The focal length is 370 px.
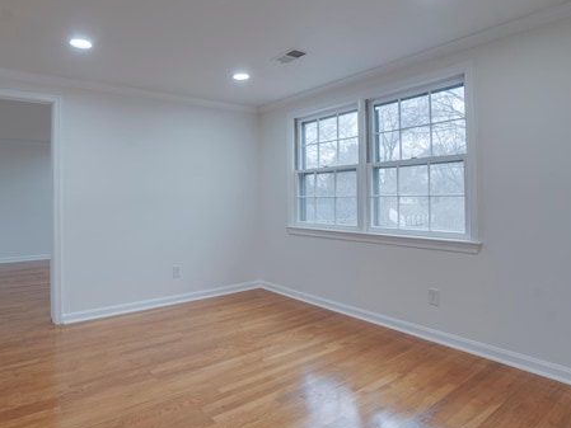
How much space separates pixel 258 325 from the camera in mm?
3636

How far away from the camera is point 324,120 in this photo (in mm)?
4367

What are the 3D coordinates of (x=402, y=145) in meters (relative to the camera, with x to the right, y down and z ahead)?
(1.08, -0.66, 3.62)

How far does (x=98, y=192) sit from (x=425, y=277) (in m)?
3.29

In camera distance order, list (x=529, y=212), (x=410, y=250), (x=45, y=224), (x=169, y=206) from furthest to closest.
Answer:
(x=45, y=224), (x=169, y=206), (x=410, y=250), (x=529, y=212)

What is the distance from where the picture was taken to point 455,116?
10.7 feet

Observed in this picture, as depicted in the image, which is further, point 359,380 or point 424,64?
point 424,64

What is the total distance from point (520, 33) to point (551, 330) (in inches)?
82.6

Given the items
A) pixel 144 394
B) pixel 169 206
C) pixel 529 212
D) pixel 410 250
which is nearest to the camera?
pixel 144 394

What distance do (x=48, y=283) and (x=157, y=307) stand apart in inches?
92.9

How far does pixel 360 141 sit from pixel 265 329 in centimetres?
210

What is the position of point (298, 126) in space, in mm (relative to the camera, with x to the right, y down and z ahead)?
(139, -1114, 4662)

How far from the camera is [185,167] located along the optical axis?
4.36 meters

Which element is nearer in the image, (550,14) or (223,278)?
(550,14)

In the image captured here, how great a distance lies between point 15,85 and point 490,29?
412cm

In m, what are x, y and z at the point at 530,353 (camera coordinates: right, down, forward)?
(1.70, 0.97, 2.87)

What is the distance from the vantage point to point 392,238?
3614mm

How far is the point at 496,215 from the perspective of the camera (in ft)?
9.80

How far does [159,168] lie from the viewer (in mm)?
4155

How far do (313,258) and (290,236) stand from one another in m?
0.45

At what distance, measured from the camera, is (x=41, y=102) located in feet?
11.1

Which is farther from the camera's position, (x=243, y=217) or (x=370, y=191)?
(x=243, y=217)

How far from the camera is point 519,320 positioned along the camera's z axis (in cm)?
292
